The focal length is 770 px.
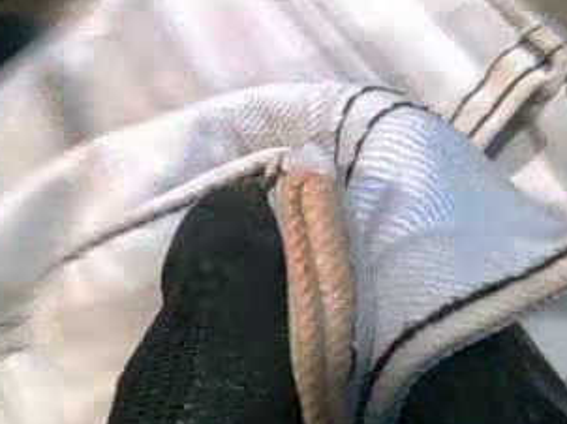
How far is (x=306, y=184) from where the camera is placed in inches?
2.86

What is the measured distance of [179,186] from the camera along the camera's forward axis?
4.52 inches

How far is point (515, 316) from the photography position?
2.54 inches

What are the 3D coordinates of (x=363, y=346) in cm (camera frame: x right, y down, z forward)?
(0.7, 1.1, 6.6)

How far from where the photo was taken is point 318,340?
0.064 metres

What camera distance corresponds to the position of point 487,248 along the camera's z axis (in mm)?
68

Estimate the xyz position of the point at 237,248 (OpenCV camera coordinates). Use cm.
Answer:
(-0.4, 0.3, 6.9)

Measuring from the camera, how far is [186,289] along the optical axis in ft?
0.218

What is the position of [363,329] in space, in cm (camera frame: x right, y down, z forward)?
(0.7, 1.0, 6.6)

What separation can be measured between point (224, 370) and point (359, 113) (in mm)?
39

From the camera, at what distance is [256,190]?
0.254ft

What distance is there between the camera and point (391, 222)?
0.242ft

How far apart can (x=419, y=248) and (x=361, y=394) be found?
1.4cm

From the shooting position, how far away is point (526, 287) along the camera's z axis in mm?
65
